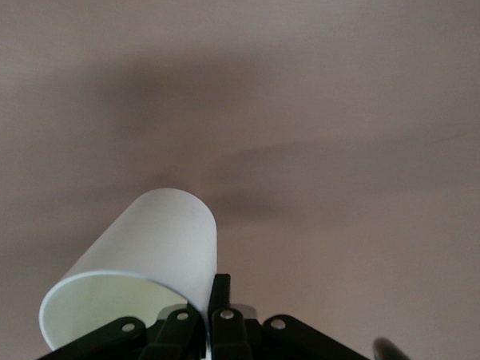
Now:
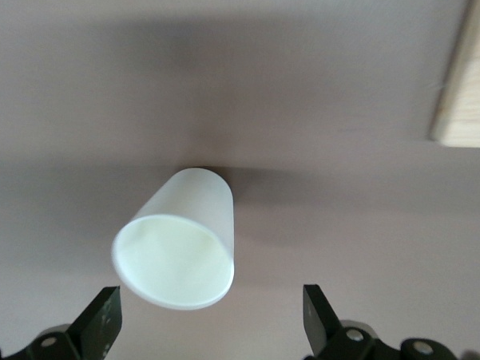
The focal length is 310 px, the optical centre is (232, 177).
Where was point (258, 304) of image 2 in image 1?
[375, 327]
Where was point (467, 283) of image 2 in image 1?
out of view
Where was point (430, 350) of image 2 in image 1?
on the gripper
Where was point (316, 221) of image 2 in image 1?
[427, 232]
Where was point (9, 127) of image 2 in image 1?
[119, 205]
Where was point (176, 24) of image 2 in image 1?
[283, 80]
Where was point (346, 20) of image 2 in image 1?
[440, 46]
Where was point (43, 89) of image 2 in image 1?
[154, 163]
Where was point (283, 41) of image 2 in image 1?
[384, 75]
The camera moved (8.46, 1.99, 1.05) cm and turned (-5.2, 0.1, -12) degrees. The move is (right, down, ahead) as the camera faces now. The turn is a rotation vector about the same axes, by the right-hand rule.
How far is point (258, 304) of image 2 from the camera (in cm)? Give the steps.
Same point in image 1: (375, 327)
Lens distortion: small
Without the rotation = (375, 327) rotated by (5.2, -0.1, 12) degrees = (338, 319)
Parallax in x = 338 - 258 = 80 px
Pixels from centre = 338 - 232 = 106 px
Depth = (focal length × move right - pixels from centre × move ahead) / parallax = (310 × 8.46 - 106 × 1.05) / 80 = (2622.6 - 111.3) / 80 = 2511.3 / 80 = 31.4 cm
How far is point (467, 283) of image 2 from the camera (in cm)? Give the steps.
Same point in image 1: out of view, so can't triangulate
Depth ≈ 26.5 cm
